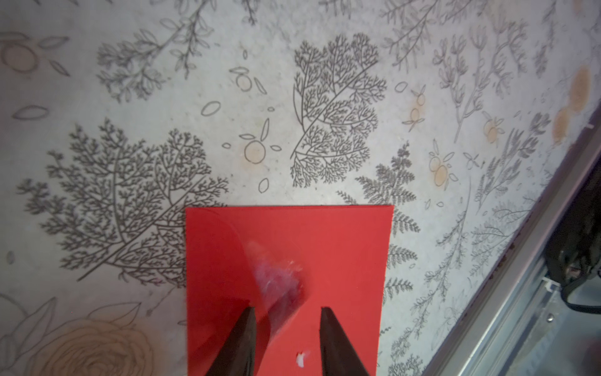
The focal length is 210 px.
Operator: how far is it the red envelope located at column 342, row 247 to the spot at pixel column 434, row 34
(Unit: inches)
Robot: approx 4.7 inches
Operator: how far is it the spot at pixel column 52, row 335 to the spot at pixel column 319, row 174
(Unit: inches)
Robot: approx 4.4 inches
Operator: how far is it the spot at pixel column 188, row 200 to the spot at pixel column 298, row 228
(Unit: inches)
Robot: approx 1.9 inches
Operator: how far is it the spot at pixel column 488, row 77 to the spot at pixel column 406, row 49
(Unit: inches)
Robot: approx 2.9 inches
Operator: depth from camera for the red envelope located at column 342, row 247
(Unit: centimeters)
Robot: The depth is 11.0 centimeters.
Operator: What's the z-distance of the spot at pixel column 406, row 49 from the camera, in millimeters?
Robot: About 109 millimeters from the camera.
